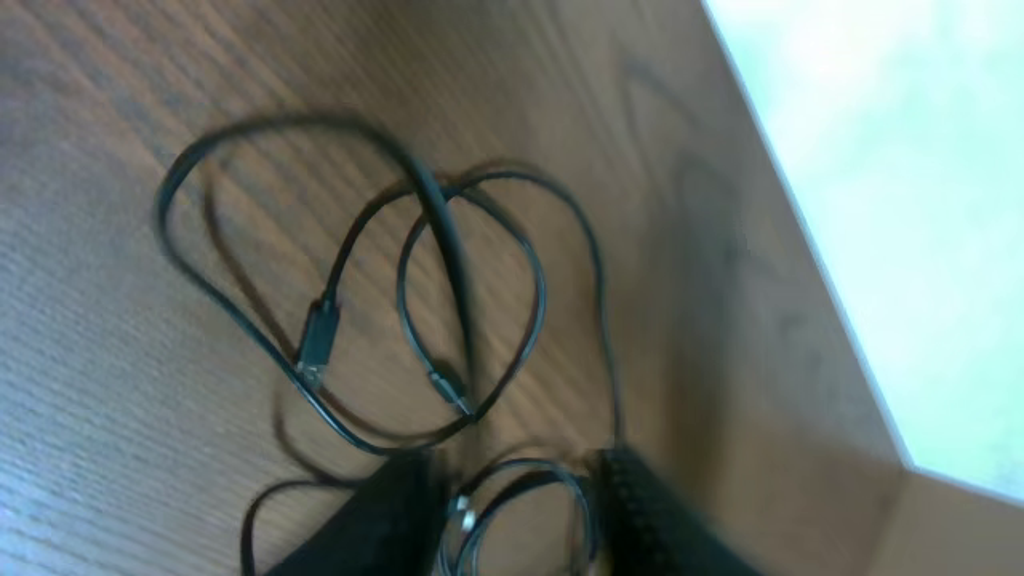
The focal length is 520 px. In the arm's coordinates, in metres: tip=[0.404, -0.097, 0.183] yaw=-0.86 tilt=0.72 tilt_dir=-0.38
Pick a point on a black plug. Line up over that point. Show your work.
Black plug: pixel (325, 312)
Where the gripper would land: (263, 311)
Gap right in the picture ≈ 0.028 m
Gap up in the picture ≈ -0.003 m
Picture right, in the arm's axes = (cos(yaw), sin(yaw)) = (cos(-0.86), sin(-0.86)) = (0.652, -0.758)
Picture up, in the arm's axes = (-sin(yaw), cos(yaw)) = (0.758, 0.652)
Move = gap right × picture right + gap up × picture up = 0.028 × (0.652, -0.758) + (-0.003) × (0.758, 0.652) = (0.016, -0.023) m
Target = tip + move = (0.404, -0.097) + (0.016, -0.023) = (0.420, -0.120) m
Length of the move = √(0.016² + (-0.023)²) = 0.028 m
Lined up to begin with (within 0.02 m)? 0.028 ≥ 0.02, so no
